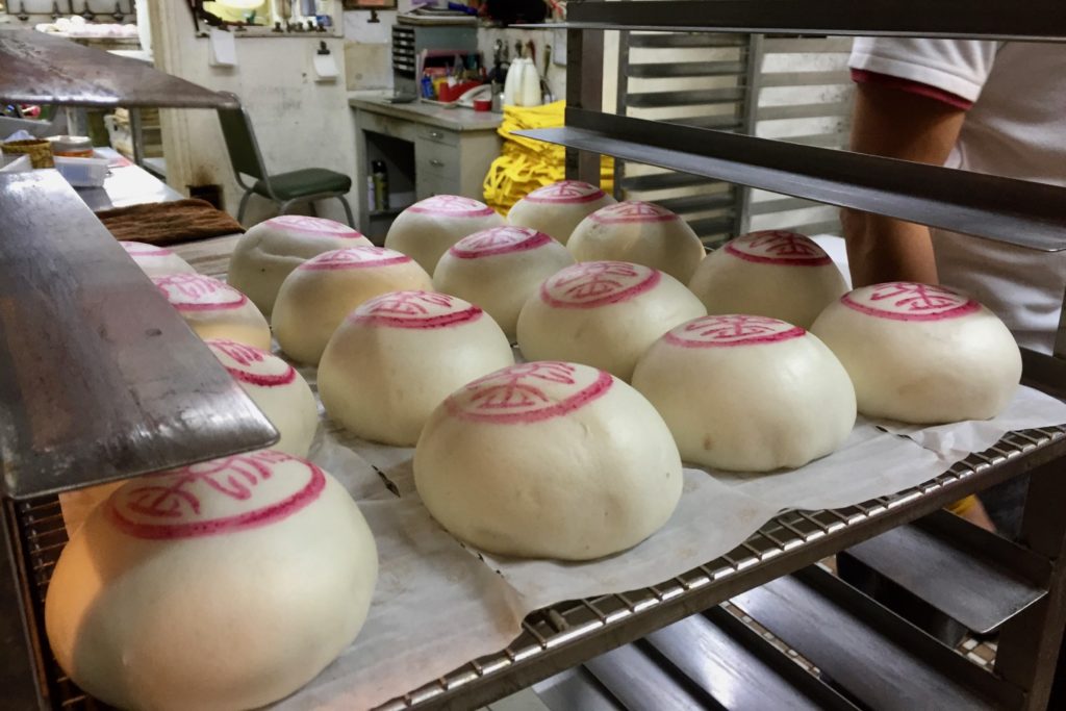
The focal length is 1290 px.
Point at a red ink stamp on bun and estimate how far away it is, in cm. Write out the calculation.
Location: (217, 497)
Endpoints: (107, 516), (323, 478)
Size in pixels = sqrt((323 - 107)^2 + (516 - 478)^2) = 219 px
Actual size: about 6.0 cm
Depth = focal length * actual size / size in pixels = 1290 * 6.0 / 219 = 35.3 cm
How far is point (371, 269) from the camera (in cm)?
51.0
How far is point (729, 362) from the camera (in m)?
0.429
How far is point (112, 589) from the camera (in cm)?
34.0
